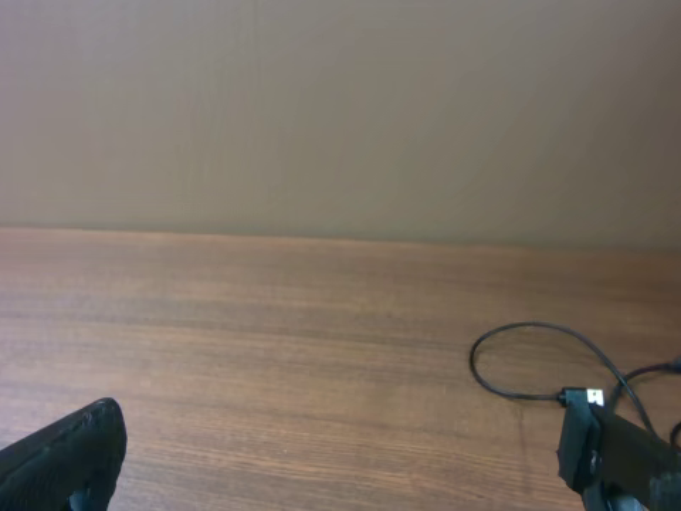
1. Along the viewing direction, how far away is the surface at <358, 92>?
56.1 cm
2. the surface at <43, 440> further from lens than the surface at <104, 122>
Nope
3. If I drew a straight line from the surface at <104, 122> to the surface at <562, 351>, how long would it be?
62.9 cm
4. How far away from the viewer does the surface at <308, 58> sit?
55.4 cm
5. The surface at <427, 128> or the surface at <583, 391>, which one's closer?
The surface at <583, 391>
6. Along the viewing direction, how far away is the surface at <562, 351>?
40.4 cm
